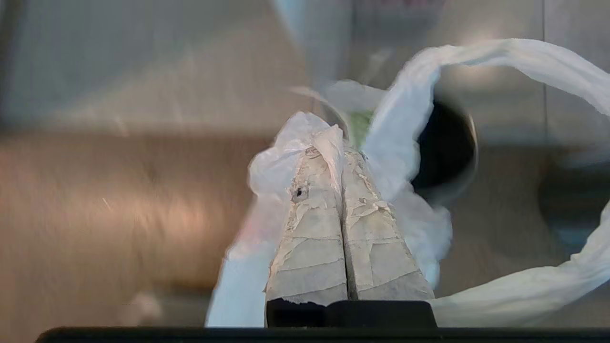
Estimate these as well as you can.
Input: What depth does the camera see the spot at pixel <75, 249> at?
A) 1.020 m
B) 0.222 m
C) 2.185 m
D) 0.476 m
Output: A
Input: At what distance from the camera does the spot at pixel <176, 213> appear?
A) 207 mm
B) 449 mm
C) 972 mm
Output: C
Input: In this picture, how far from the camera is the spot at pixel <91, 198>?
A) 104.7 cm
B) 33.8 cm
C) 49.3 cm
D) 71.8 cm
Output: A
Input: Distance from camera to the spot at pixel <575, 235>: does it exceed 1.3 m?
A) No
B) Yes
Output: A
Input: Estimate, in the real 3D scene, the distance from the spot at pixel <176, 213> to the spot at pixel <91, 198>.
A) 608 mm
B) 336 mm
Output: B
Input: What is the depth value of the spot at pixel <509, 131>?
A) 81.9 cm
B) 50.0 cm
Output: A
